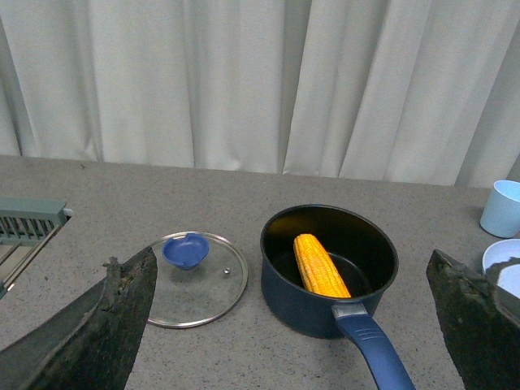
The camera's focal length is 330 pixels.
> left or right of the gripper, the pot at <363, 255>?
The answer is right.
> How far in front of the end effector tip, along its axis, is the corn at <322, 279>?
0.209 m in the pointing direction.
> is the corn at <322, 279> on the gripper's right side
Yep.
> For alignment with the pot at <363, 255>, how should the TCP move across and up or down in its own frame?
It's 0.138 m right and 0.231 m down.
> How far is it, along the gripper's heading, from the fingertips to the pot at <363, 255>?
I'd say 0.281 m.
